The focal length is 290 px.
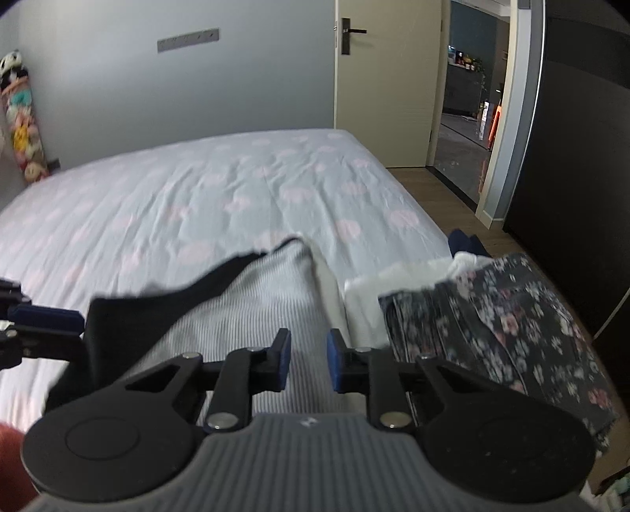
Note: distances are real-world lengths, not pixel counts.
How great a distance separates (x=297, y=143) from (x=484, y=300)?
38.00 inches

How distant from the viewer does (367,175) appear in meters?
0.826

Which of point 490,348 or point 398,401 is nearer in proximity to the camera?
point 398,401

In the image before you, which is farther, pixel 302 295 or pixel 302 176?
pixel 302 176

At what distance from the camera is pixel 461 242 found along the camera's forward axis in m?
0.410

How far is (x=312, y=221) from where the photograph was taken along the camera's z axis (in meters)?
0.630

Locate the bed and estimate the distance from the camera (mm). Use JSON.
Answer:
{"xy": [204, 196], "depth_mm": 731}

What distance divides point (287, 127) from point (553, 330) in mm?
1958

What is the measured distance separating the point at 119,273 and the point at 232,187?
1.278 ft

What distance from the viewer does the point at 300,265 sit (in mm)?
272

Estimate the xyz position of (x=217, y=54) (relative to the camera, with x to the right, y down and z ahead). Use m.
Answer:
(-0.605, -1.373, 1.506)

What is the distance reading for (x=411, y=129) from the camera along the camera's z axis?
1.945m

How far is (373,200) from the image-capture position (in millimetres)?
709

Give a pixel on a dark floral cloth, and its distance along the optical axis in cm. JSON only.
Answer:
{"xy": [500, 316], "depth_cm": 24.8}

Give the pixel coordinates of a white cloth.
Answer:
[373,299]

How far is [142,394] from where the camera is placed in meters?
0.060

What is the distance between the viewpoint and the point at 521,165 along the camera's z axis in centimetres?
123.9

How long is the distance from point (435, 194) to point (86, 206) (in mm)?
1986

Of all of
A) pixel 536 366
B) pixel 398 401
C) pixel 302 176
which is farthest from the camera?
pixel 302 176

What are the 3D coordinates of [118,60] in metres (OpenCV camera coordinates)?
(-1.336, -1.424, 1.345)
